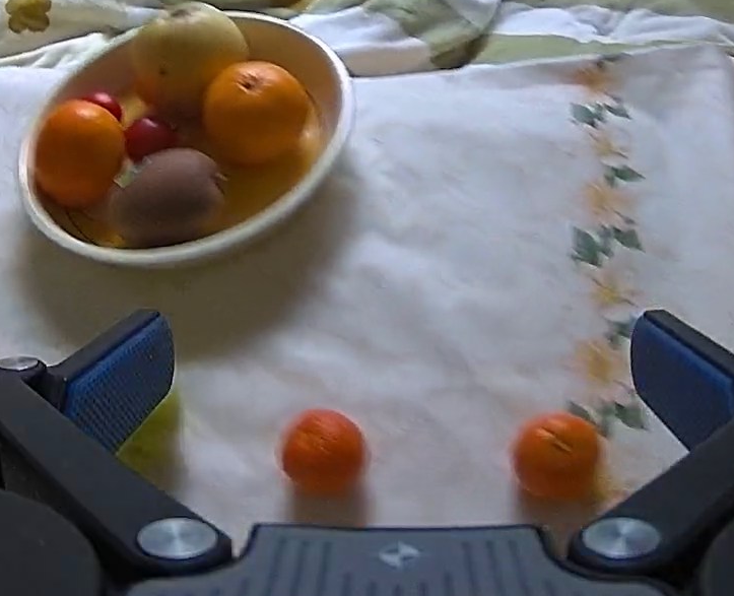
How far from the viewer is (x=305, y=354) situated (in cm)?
35.0

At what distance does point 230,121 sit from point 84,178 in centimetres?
8.5

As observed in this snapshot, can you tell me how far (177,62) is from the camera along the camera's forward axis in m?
0.40

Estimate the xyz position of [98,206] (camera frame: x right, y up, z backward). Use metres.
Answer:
(-0.146, 0.046, -0.394)

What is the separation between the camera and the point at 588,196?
38.2 centimetres

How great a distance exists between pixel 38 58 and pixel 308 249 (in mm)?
593

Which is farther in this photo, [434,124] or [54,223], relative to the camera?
[434,124]

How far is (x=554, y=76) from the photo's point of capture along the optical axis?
0.44 m

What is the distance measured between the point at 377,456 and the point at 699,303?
16.4cm

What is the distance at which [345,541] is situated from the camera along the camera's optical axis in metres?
0.06

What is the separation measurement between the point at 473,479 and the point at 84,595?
10.66 inches

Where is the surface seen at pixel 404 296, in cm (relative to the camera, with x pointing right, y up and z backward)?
(1.8, 0.0, -36.2)

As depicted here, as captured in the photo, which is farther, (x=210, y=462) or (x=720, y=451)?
(x=210, y=462)

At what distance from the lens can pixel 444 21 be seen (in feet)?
2.31

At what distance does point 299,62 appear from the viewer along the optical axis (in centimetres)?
43.5

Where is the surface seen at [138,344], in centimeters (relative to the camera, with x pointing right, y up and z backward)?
(-3.8, -0.9, -12.3)

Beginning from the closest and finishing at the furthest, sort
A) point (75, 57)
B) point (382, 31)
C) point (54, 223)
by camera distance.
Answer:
point (54, 223) → point (382, 31) → point (75, 57)

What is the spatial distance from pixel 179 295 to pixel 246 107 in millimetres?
103

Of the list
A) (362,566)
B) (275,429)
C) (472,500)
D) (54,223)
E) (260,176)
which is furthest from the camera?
(260,176)

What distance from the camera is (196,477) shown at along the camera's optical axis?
0.32 meters

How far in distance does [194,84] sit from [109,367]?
0.32 m

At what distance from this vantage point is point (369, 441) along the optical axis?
0.32m

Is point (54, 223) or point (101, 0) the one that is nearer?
point (54, 223)
